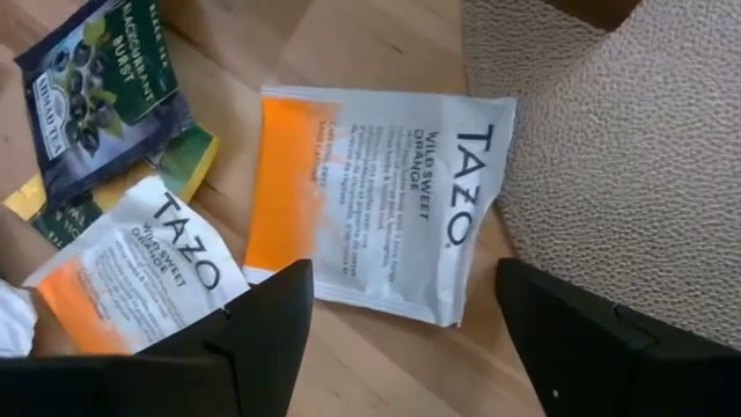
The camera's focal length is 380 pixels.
Prompt: Compute the x-y correction (end-effector frame, no approach) needed to point the gripper at the orange-white sachet.
Response: Left by 13 millimetres and up by 21 millimetres.

